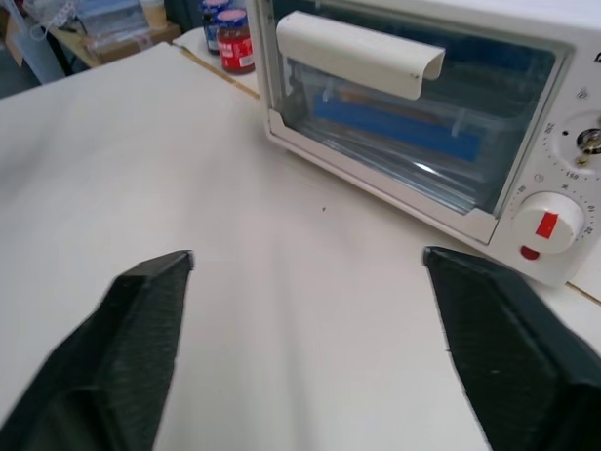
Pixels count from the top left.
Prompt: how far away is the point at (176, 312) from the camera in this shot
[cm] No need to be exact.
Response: 9

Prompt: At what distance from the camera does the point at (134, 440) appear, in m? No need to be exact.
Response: 0.06

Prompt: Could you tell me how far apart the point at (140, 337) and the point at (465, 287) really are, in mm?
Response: 65

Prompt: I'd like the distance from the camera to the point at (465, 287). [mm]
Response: 81

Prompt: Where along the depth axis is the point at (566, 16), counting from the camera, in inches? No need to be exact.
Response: 7

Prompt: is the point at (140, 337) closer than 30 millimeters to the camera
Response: no

